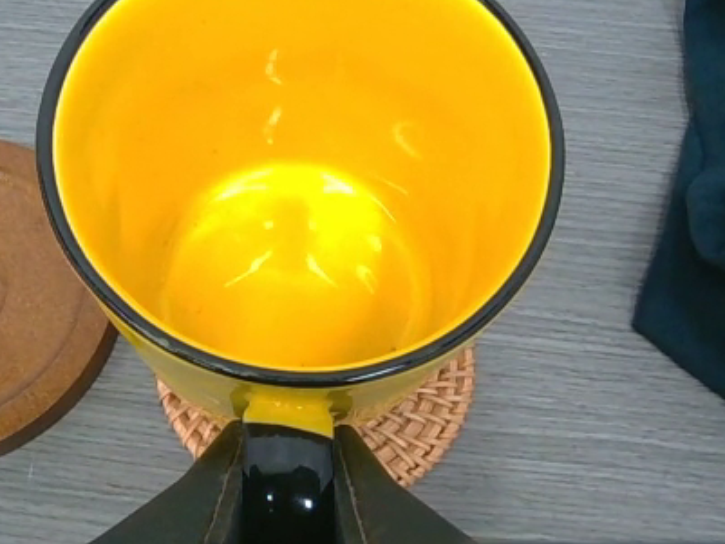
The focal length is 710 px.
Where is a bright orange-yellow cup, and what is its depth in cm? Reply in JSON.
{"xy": [299, 136], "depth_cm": 15.7}
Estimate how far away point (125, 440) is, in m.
0.208
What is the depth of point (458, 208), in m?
0.143
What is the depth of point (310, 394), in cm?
10.8
